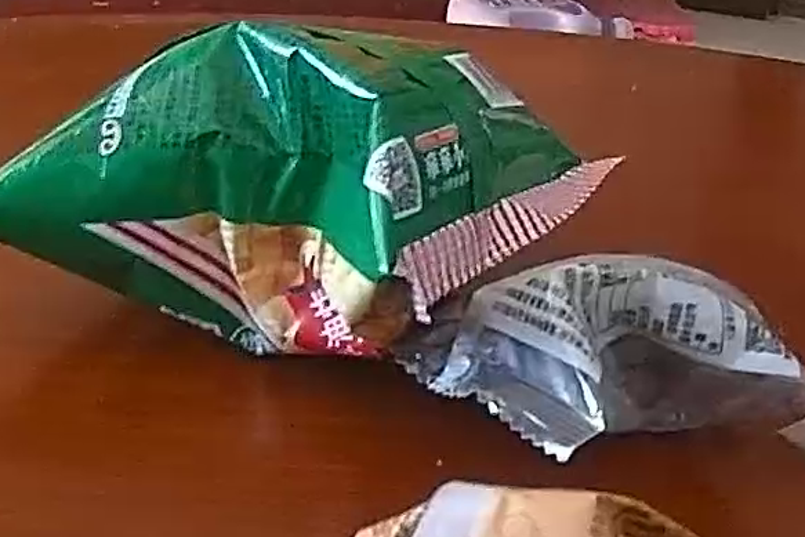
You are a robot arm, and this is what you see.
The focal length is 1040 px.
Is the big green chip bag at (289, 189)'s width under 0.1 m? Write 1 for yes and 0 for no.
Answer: 1
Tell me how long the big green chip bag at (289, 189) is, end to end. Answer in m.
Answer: 0.123
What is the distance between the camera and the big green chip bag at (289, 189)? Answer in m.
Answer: 0.206
